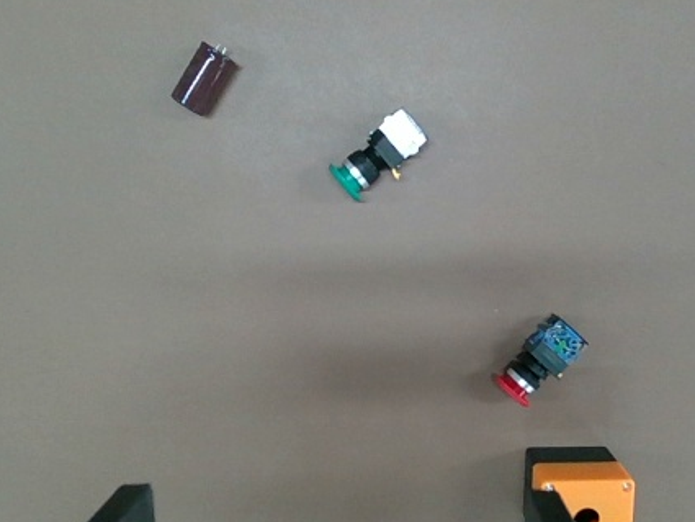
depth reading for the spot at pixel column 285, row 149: 21 inches.
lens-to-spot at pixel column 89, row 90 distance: 21 inches.
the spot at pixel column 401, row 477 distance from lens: 23 inches.
